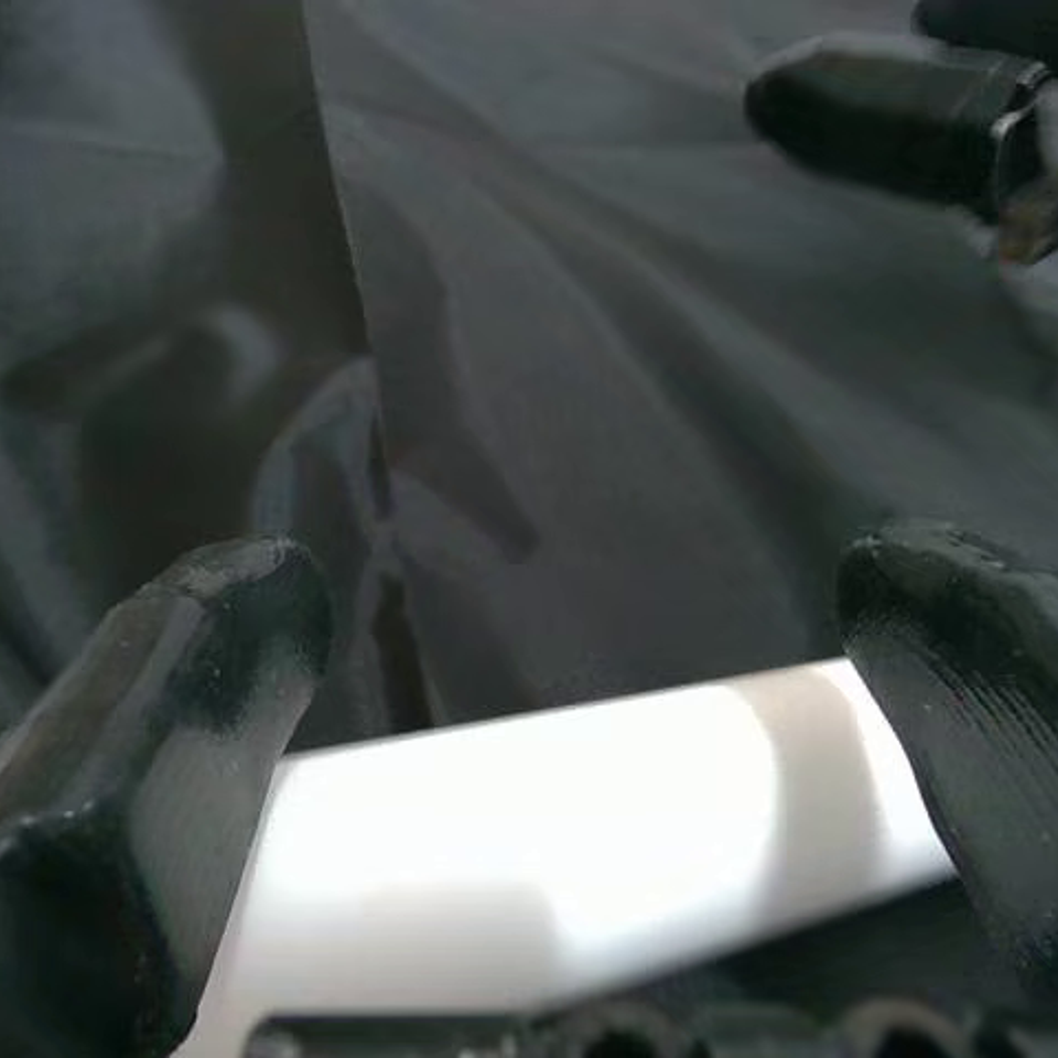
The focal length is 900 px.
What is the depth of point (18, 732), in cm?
6.3
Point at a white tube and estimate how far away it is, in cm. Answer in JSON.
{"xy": [545, 858], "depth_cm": 10.0}
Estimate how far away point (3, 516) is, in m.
0.191
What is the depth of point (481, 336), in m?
0.263
